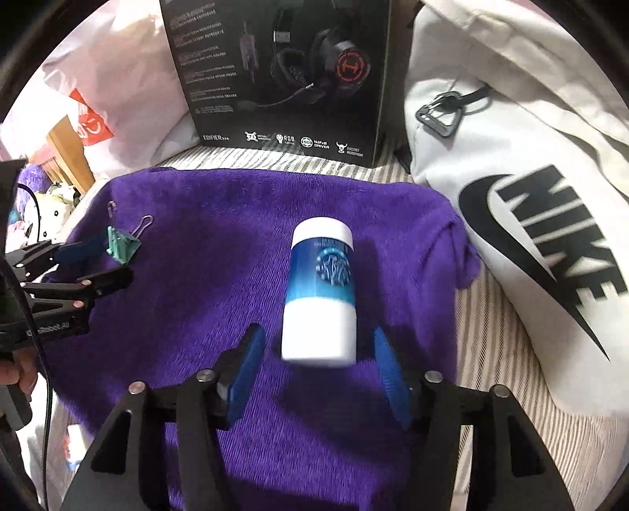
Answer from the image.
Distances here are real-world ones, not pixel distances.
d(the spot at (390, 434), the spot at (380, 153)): 24.0cm
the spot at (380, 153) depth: 22.3cm
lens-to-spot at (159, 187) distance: 17.6cm
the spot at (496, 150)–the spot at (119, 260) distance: 29.6cm
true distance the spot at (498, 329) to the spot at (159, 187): 29.9cm
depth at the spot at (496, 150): 10.3cm
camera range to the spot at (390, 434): 10.3cm
